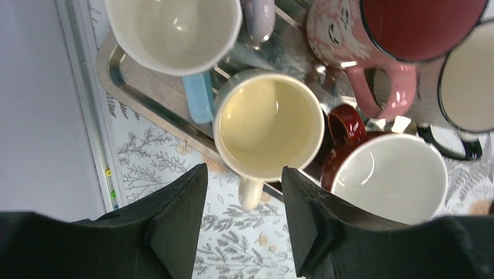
[INFO] sideways move to the metal tray seen at (148, 90): Left by 4.2 inches
[INFO] sideways move to the light blue cup seen at (175, 34): Left by 2.8 inches
[INFO] TCP to the metal tray seen at (148, 90) along tool axis: 5.3 inches
